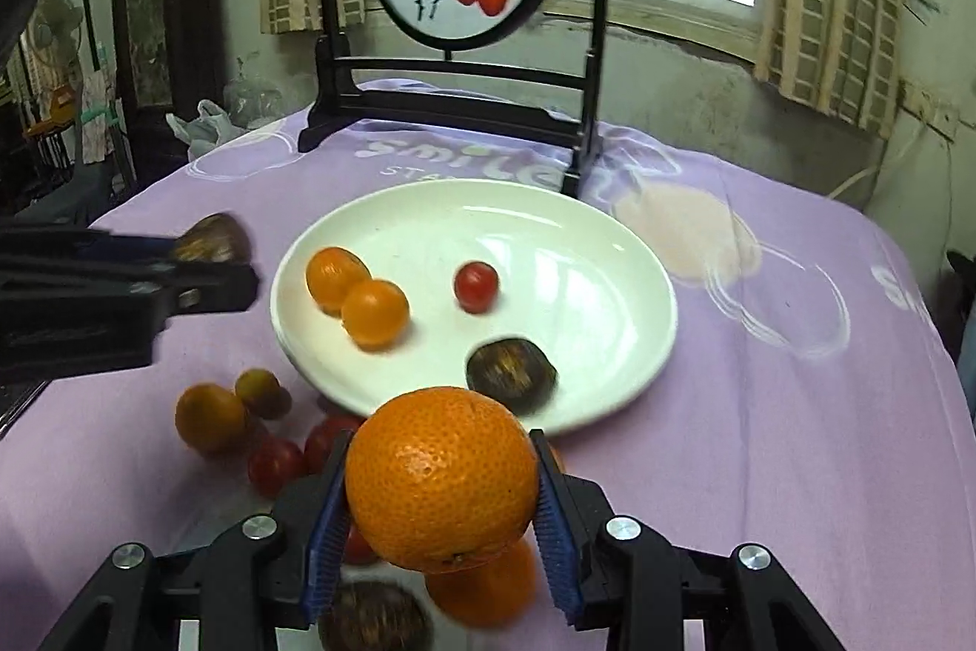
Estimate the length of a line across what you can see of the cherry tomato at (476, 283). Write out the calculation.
Real size ≈ 3.3 cm
Edge pixels: (476, 261), (476, 314)
Apparent size = 314 − 261 = 53 px
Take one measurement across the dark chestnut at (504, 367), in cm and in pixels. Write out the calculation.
Real size ≈ 4.5 cm
Edge pixels: (475, 350), (551, 395)
Apparent size = √((551 − 475)² + (395 − 350)²) = 88 px
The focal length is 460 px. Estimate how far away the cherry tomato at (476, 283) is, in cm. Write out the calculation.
Depth = focal length × real size ÷ apparent size = 460 × 3.3 ÷ 53 = 28.6 cm
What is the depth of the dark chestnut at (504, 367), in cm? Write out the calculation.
Depth = focal length × real size ÷ apparent size = 460 × 4.5 ÷ 88 = 23.5 cm
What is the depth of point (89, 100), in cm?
125.7
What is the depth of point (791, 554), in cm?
16.0
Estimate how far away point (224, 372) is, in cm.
26.3
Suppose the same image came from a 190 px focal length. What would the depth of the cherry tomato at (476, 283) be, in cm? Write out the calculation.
Depth = focal length × real size ÷ apparent size = 190 × 3.3 ÷ 53 = 11.8 cm
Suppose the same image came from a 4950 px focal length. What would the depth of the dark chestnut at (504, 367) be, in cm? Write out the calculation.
Depth = focal length × real size ÷ apparent size = 4950 × 4.5 ÷ 88 = 253.1 cm
